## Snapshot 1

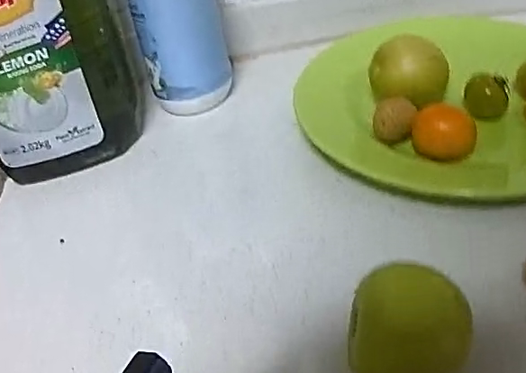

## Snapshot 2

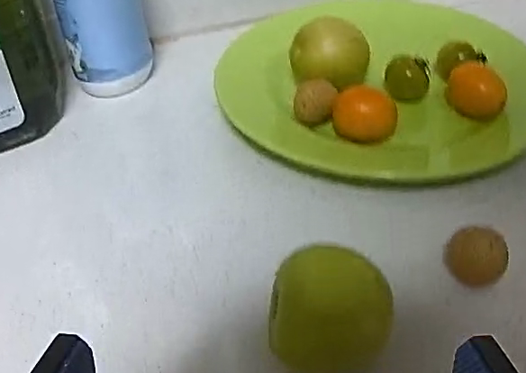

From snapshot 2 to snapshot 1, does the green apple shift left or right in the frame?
Right.
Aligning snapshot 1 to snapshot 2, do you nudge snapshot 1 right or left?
Left.
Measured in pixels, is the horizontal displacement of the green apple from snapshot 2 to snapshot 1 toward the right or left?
Right.
